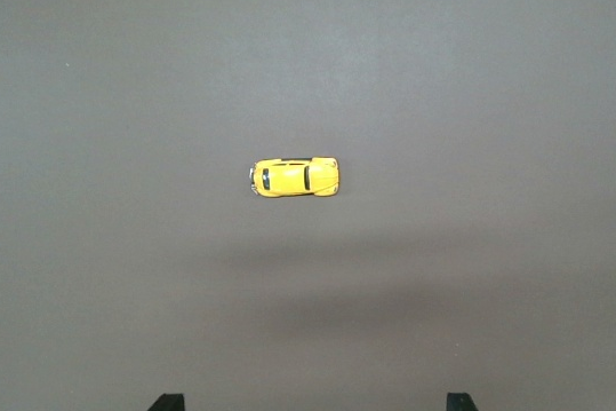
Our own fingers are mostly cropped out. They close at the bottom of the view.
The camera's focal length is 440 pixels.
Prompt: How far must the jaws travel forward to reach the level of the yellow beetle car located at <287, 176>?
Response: 38.1 centimetres

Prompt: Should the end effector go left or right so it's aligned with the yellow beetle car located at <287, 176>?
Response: left

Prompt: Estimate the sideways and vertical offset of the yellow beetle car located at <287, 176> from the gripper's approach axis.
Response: 6.0 centimetres left, 9.7 centimetres up

